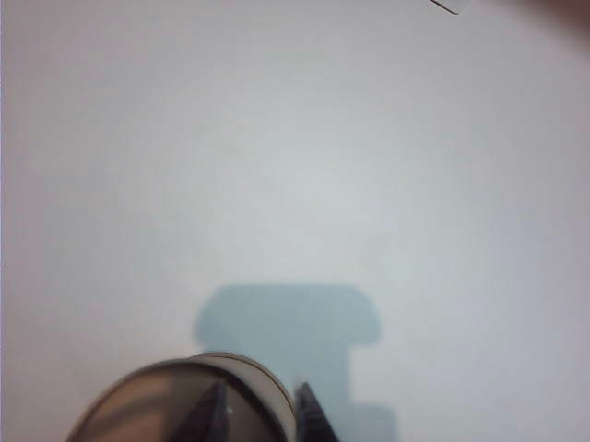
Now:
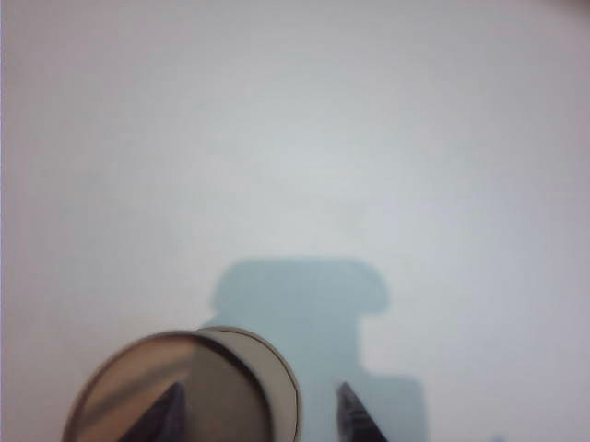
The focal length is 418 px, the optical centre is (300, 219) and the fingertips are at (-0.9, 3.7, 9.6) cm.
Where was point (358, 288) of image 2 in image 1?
[355, 319]
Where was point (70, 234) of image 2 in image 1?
[72, 235]
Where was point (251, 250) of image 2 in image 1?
[252, 270]
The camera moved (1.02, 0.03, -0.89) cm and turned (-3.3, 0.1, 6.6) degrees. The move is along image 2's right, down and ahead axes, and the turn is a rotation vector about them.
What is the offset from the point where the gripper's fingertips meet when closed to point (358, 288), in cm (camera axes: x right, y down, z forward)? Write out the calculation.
In image 1: (355, 319)
Lens distortion: small
Without the rotation = (355, 319) rotated by (3.3, -0.1, -6.6) degrees = (363, 287)
Disparity in x = 363 - 358 = 5 px, too small to triangulate
Estimated depth ≈ 21.7 cm
Right of the camera = (x - centre x) × depth / focal length = (358 - 300) × 21.7 / 418 = 3.0 cm
Down from the camera = (y - centre y) × depth / focal length = (288 - 219) × 21.7 / 418 = 3.6 cm
Offset = (right, down, depth) - fingertips = (3.0, 3.6, 21.7) - (-0.9, 3.7, 9.6) = (3.9, -0.1, 12.1) cm
Between the fingers? no
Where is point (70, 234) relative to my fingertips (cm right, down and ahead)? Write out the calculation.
In image 1: (72, 235)
Lens distortion: small
Without the rotation = (72, 235) rotated by (3.3, -0.1, -6.6) degrees = (74, 237)
Disparity in x = 74 - 70 = 4 px, too small to triangulate
Estimated depth ≈ 21.9 cm
Right of the camera ≈ -11.9 cm
Down from the camera ≈ 0.8 cm
Offset = (right, down, depth) - fingertips = (-11.9, 0.8, 21.9) - (-0.9, 3.7, 9.6) = (-11.0, -2.9, 12.3) cm
Between the fingers? no
